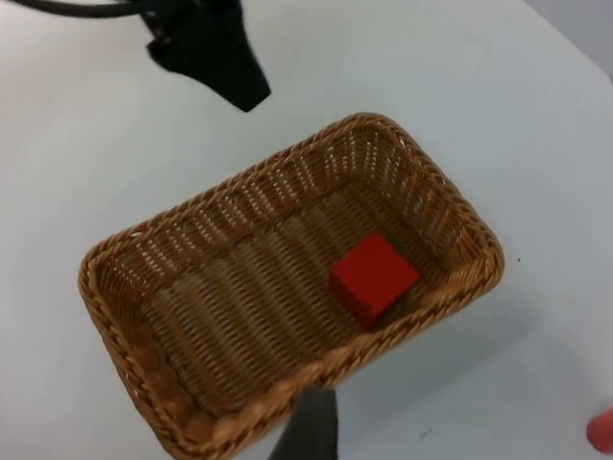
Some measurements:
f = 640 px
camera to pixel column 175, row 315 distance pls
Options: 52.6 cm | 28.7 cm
52.6 cm
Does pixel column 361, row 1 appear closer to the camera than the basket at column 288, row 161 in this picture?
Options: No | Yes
No
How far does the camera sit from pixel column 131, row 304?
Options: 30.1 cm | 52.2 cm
52.2 cm
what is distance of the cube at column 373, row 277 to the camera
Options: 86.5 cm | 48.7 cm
48.7 cm
